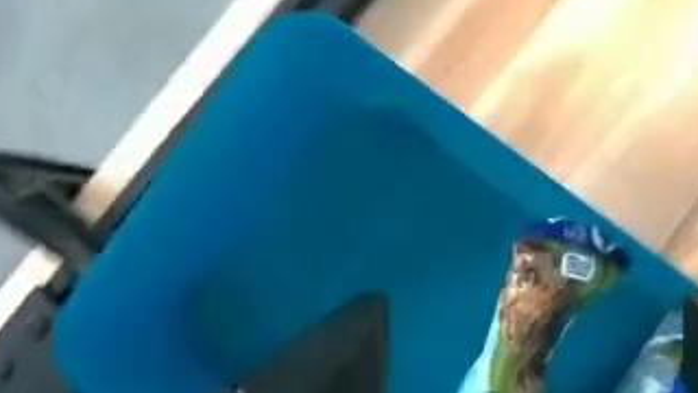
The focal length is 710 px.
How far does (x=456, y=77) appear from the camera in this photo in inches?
9.89

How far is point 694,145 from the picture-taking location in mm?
226

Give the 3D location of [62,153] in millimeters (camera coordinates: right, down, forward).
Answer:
(-456, -69, 1240)

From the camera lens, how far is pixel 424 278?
0.250m

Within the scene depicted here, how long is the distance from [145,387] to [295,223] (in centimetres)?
7.6

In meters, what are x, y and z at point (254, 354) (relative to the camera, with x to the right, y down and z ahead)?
(-0.033, 0.057, 0.263)

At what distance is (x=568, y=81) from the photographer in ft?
0.787

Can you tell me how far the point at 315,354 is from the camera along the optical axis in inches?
3.28

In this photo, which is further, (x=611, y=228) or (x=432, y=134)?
(x=432, y=134)

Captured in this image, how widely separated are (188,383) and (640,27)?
0.632ft

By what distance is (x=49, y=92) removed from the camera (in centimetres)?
125.3

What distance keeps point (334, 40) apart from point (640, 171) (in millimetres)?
113

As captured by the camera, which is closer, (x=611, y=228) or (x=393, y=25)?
(x=611, y=228)

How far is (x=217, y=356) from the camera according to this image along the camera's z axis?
26.2 cm

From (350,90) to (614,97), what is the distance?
91mm

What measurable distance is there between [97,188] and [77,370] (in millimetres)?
88

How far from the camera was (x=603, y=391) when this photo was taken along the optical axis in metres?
0.229

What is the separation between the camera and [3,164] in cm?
27.4

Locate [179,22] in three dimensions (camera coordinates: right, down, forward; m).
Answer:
(-0.262, -0.277, 1.191)

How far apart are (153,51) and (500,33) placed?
3.391 ft

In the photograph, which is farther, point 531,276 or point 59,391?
point 59,391
